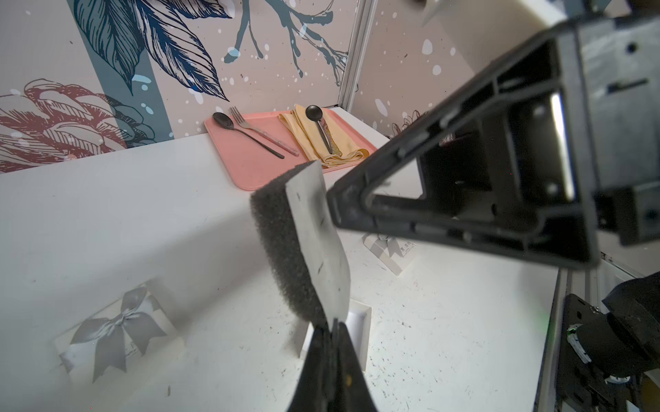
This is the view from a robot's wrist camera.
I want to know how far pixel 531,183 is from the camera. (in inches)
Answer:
2.9in
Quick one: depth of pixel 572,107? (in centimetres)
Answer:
6.1cm
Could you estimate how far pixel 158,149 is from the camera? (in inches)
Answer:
18.3in
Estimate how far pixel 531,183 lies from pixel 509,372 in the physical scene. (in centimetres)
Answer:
36.1cm
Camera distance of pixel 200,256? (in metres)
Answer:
0.328m
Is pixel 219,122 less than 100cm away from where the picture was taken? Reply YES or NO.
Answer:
YES
